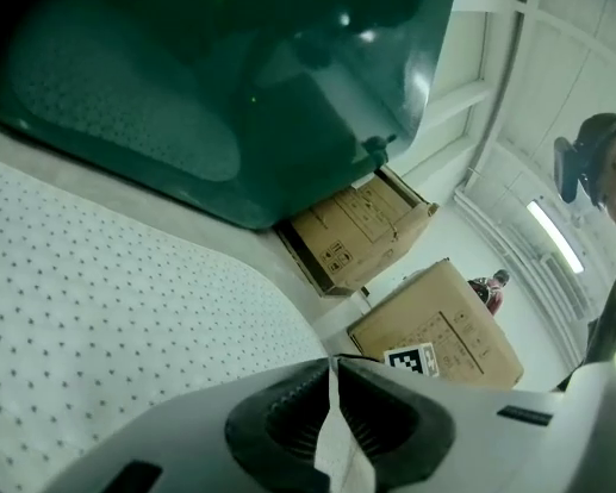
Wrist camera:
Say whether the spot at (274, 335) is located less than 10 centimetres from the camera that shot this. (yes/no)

No.

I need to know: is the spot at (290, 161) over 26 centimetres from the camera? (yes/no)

Yes.

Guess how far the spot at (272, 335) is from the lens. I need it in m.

Its depth is about 0.289 metres.

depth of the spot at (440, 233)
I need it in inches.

That's 121.2 inches.

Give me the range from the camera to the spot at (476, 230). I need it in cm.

Around 282.8 centimetres.

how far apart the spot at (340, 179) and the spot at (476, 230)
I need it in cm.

About 412.2 centimetres, straight-line.

